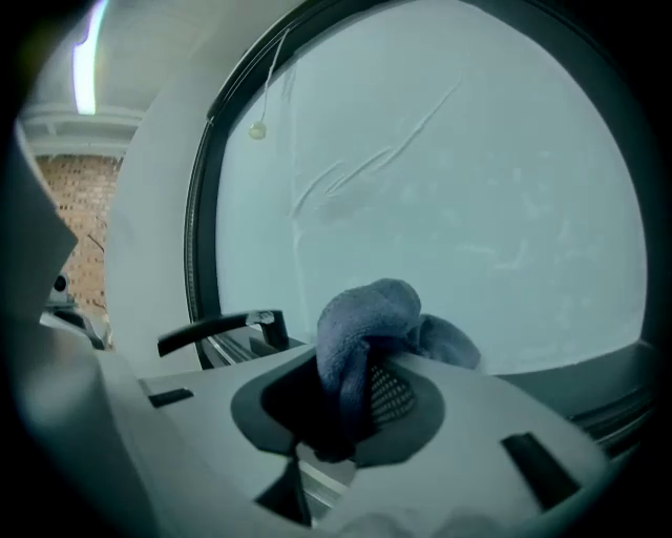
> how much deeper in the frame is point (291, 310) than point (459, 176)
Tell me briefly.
From the camera, point (291, 310) is more distant than point (459, 176) by 11.9 cm.
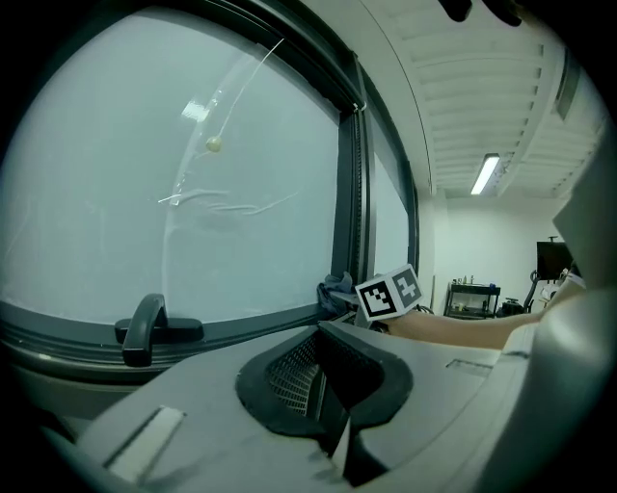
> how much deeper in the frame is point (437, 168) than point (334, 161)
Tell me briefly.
From the camera, point (437, 168) is more distant than point (334, 161) by 99.9 cm.
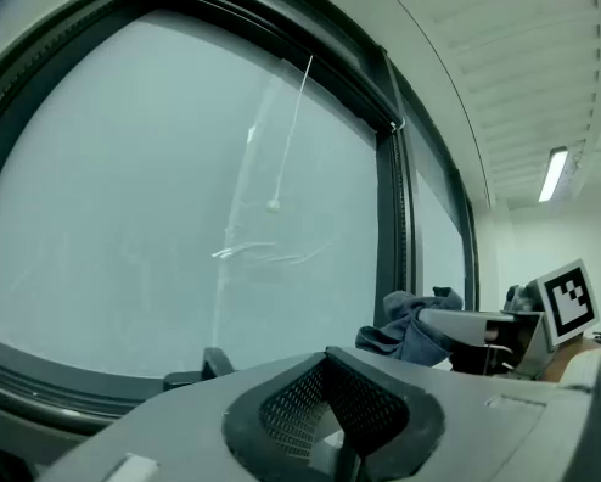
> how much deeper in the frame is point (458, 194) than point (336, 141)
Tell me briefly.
From the camera, point (458, 194) is more distant than point (336, 141) by 101.3 cm.
